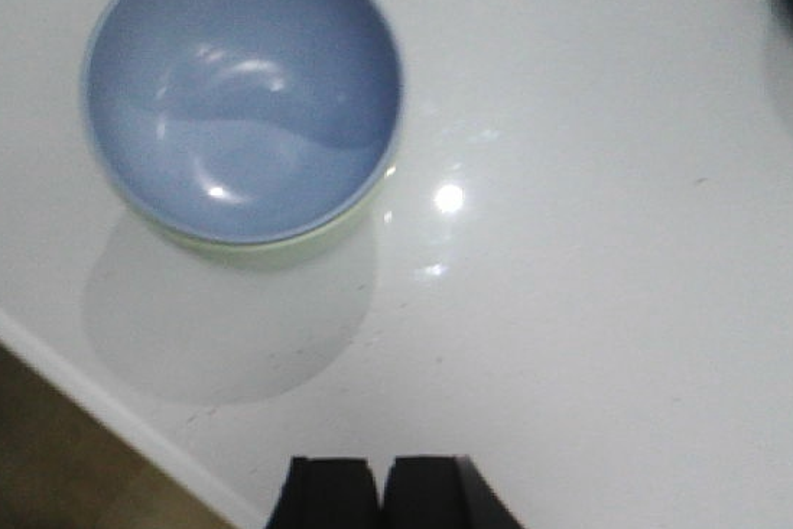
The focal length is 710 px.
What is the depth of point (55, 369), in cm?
33.1
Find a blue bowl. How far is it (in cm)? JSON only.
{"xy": [243, 107], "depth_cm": 35.5}
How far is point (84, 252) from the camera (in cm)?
35.4
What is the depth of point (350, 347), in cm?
33.7
